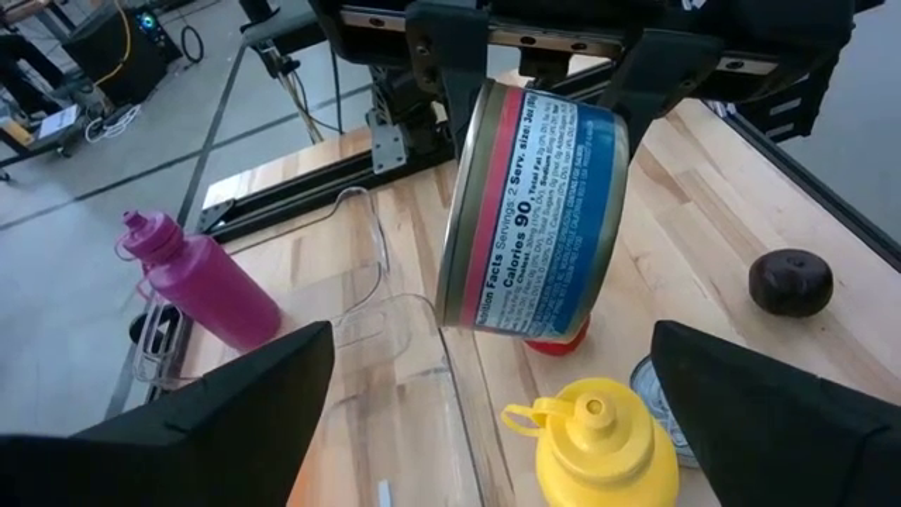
1. In the camera on the hand, the blue-and-red labelled can located at (537, 209) is how much up or down from the gripper center line? I need it in inches.
1.0 up
2. How far does the arm still need to advance before the fingertips are even with the dark round fruit located at (790, 275)? I need it in inches.
9.2
3. Please say if the dark round fruit located at (790, 275) is on the left or right of the tool.
right
4. Checking alignment with the blue-and-red labelled can located at (537, 209): does the arm go left or right?
right
5. Please estimate how far the blue-and-red labelled can located at (537, 209) lies ahead of the gripper tips along its pointing axis. I need it in inches.
0.9
